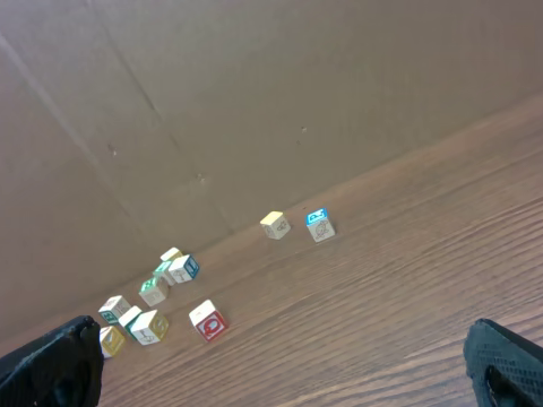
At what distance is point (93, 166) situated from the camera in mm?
628

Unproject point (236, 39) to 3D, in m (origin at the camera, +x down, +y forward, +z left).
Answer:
(-0.242, 0.540, 0.050)

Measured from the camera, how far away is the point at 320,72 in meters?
0.557

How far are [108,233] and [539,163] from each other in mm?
675

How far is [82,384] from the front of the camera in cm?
8.8

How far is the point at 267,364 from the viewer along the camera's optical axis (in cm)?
35.5

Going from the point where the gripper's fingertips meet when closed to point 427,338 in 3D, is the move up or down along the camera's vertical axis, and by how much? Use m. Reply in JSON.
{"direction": "down", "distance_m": 0.075}

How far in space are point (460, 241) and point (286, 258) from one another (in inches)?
8.96

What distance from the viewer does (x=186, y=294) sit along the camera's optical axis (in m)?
0.561

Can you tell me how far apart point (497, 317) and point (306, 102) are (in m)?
0.409

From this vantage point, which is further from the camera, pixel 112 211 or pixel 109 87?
pixel 112 211

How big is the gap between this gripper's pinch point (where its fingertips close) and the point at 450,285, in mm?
279

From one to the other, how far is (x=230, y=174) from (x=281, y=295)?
10.27 inches

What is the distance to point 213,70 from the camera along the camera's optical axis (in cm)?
55.9

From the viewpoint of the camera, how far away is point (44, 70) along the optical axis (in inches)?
22.20

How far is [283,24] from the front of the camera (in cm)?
53.1

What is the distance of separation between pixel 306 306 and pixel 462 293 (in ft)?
0.524

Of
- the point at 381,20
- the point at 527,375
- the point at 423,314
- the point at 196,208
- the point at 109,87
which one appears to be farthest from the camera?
the point at 196,208

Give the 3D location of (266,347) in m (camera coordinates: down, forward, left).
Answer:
(0.147, 0.376, 0.005)

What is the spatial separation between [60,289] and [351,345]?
64.3cm

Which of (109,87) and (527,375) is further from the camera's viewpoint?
(109,87)

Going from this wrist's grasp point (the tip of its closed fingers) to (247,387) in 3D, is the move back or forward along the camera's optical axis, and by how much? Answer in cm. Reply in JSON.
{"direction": "forward", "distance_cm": 25.0}

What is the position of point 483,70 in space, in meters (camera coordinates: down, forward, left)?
(-0.208, 0.551, -0.332)

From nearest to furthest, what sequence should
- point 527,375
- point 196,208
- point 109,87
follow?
1. point 527,375
2. point 109,87
3. point 196,208

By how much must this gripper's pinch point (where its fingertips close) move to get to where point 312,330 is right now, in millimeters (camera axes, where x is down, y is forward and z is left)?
(92, 268, -36)

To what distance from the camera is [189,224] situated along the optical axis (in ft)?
2.200

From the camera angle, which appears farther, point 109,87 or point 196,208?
point 196,208
